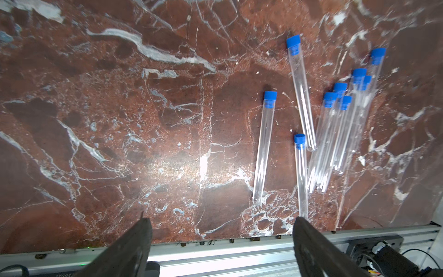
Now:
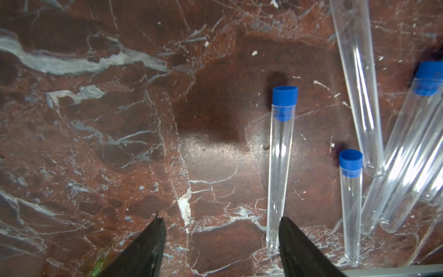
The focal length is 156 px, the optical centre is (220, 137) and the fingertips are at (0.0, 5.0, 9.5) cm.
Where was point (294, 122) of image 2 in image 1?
[273, 112]
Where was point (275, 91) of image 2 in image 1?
[266, 92]
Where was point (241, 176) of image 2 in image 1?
[242, 143]
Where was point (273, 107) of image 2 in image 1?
[265, 101]
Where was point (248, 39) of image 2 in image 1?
[255, 65]
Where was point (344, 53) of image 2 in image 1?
[295, 81]
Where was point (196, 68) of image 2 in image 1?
[229, 73]
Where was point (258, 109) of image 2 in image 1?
[256, 102]
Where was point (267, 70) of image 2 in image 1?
[262, 82]
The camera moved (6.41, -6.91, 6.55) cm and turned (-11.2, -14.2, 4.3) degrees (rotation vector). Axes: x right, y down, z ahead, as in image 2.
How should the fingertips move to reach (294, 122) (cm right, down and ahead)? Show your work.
Same point in image 1: (273, 112)
Lens distortion: small
Corrected for the turn = (273, 112) rotated by (11.2, 14.2, -4.3) degrees = (322, 67)
Parallax in y = 67 - 122 = -55 px
Pixels from centre = 67 - 137 = -70 px
Depth = (focal length × move down - pixels from centre × move ahead) / parallax = (156 × (-6.91) - (-70) × 6.55) / (-55) = (-1077.96 - (-458.5)) / (-55) = -619.46 / (-55) = 11.3 cm
Right of the camera = (x - centre x) × depth / focal length = (294 - 220) × 11.3 / 156 = 5.4 cm
Down from the camera = (y - centre y) × depth / focal length = (122 - 137) × 11.3 / 156 = -1.1 cm
From the fingertips = (right, down, depth) - fingertips = (5.4, -1.1, 11.3) - (0.0, 5.0, 9.5) = (5.4, -6.1, 1.8) cm
Between the fingers? no
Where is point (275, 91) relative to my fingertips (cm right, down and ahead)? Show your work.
Same point in image 1: (266, 92)
Lens distortion: small
Corrected for the turn = (266, 92) rotated by (11.2, 14.2, -4.3) degrees = (313, 43)
Parallax in y = 43 - 91 = -48 px
Pixels from centre = 43 - 137 = -94 px
Depth = (focal length × move down - pixels from centre × move ahead) / parallax = (156 × (-6.91) - (-94) × 6.55) / (-48) = (-1077.96 - (-615.7)) / (-48) = -462.26 / (-48) = 9.6 cm
Right of the camera ≈ 3.4 cm
Down from the camera ≈ -2.7 cm
From the fingertips = (right, down, depth) - fingertips = (3.4, -2.7, 9.6) - (0.0, 5.0, 9.5) = (3.4, -7.7, 0.1) cm
Between the fingers? no
